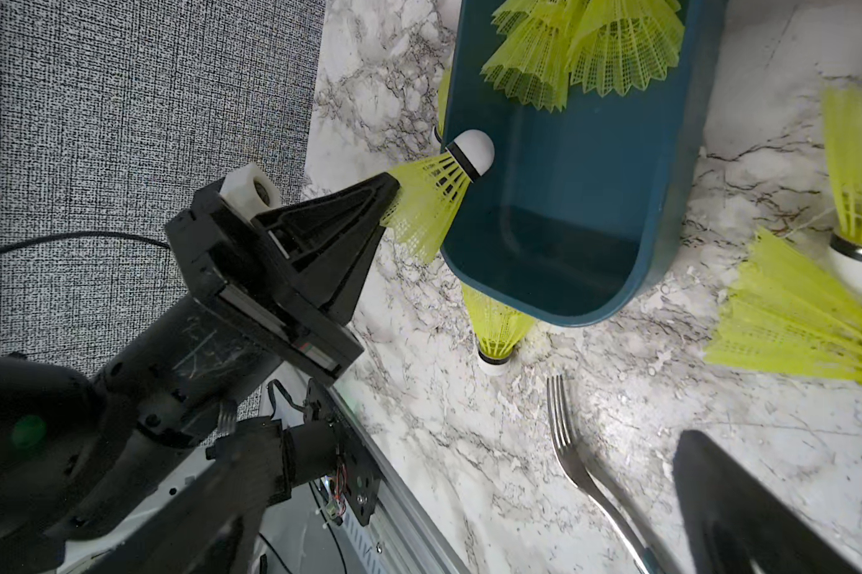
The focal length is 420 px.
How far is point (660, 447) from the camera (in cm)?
24.6
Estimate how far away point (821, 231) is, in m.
0.197
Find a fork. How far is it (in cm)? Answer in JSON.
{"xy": [647, 561], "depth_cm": 23.9}
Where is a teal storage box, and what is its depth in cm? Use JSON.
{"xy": [568, 223], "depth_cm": 29.7}
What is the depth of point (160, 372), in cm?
18.7
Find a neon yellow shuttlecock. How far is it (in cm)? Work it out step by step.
Pixel: (436, 179)
Edge pixels: (395, 240), (461, 133)
Apparent span = sqrt((461 - 395)**2 + (240 - 133)**2) = 126 px
Actual span ~ 7.0 cm
Depth = focal length * actual span / apparent span = 420 * 7.0 / 126 = 23.3 cm
